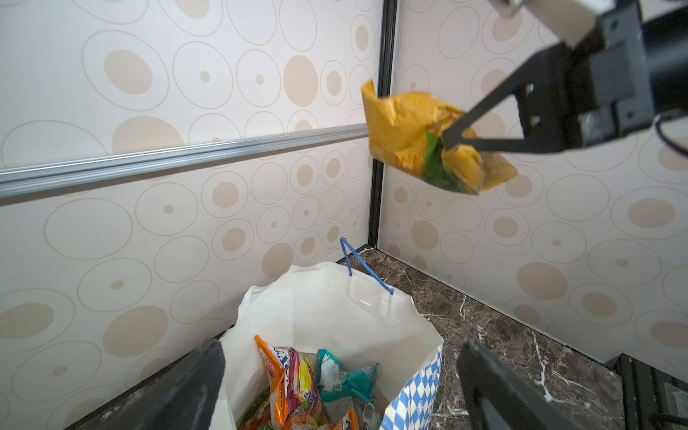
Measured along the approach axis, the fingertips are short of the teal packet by 18 centimetres.
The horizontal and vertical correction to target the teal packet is 0 centimetres to the left and 33 centimetres down.
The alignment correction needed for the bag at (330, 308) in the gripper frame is 2 centimetres to the left and 26 centimetres down.
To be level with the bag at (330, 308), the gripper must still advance 26 centimetres.
